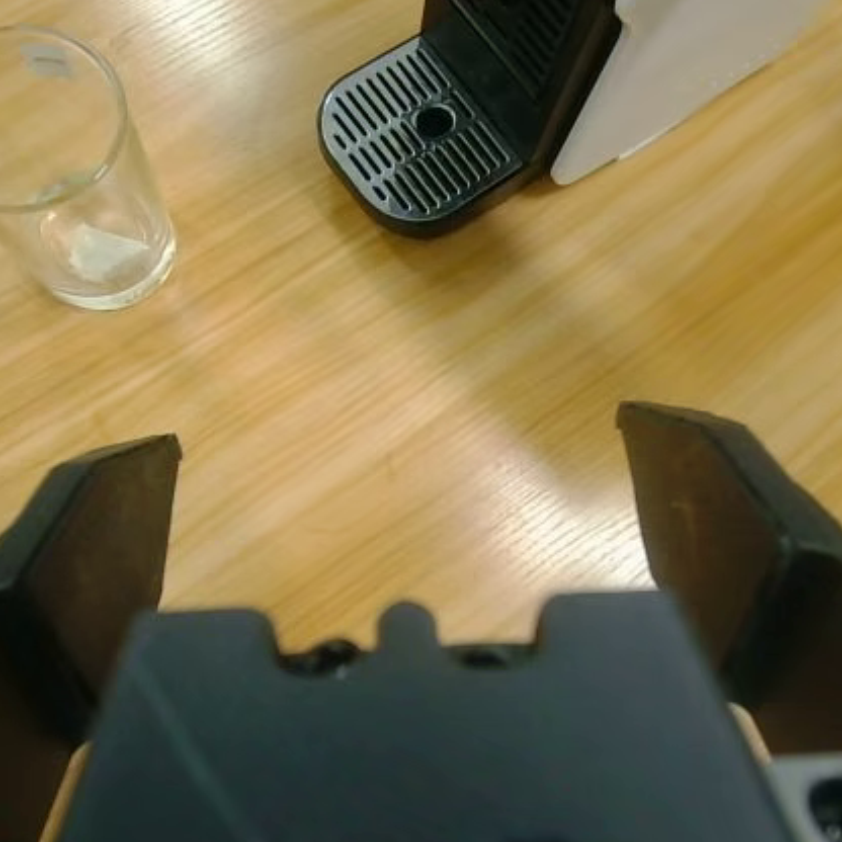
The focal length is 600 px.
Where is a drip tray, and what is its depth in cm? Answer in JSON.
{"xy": [409, 140], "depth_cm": 28.1}
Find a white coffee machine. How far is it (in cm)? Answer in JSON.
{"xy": [545, 63], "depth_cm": 23.8}
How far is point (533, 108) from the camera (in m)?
0.26
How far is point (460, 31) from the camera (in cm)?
26.2
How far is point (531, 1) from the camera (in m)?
0.22
